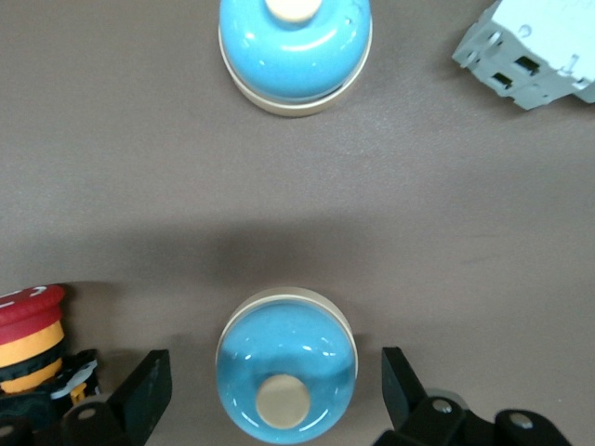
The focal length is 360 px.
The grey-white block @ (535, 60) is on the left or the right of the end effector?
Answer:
Right.
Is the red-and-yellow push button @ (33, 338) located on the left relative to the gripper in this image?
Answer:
Yes
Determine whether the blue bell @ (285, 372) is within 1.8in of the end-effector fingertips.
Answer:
Yes
